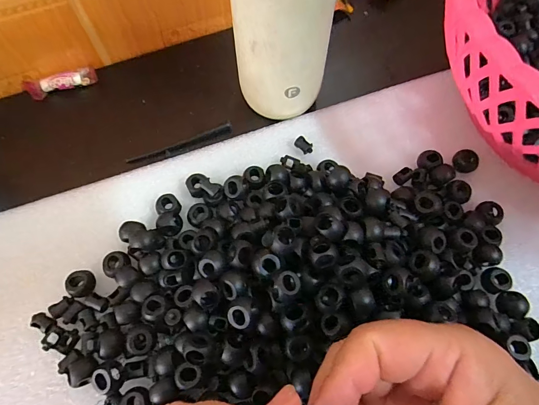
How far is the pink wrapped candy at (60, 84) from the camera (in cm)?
32.0
